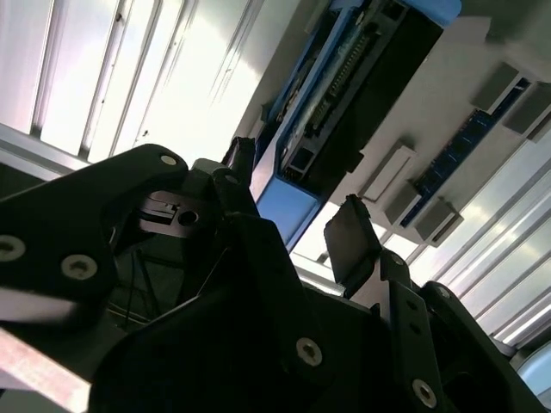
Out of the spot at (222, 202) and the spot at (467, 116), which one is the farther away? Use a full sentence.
In this photo, of the spot at (222, 202) and the spot at (467, 116), the more distant one is the spot at (467, 116).

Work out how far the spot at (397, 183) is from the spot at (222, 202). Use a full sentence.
The spot at (397, 183) and the spot at (222, 202) sit about 0.223 m from each other.

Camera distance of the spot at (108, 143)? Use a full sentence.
From where the picture was taken, the spot at (108, 143) is about 0.283 m away.

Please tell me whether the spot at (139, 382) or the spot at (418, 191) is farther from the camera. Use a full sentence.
Between the spot at (139, 382) and the spot at (418, 191), the more distant from the lens is the spot at (418, 191).

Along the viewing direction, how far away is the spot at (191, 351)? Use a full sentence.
In camera coordinates, the spot at (191, 351) has a depth of 0.063 m.

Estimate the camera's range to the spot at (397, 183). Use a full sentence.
Judging by eye, the spot at (397, 183) is 0.287 m from the camera.

